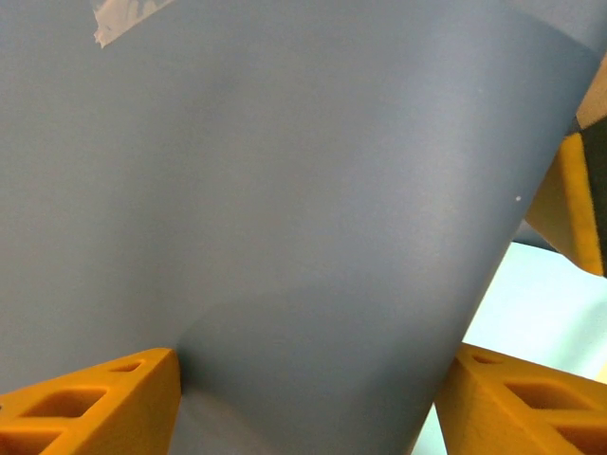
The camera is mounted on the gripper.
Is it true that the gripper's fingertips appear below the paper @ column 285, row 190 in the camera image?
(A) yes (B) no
A
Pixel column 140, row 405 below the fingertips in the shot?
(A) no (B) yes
B
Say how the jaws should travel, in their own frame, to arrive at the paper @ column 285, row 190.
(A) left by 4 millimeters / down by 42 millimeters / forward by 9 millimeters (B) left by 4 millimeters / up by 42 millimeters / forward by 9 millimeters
B
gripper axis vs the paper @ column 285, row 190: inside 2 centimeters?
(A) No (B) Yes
A
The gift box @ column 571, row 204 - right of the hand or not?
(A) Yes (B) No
A
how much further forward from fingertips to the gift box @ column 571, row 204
14 millimeters
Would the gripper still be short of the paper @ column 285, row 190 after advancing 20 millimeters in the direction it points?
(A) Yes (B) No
B
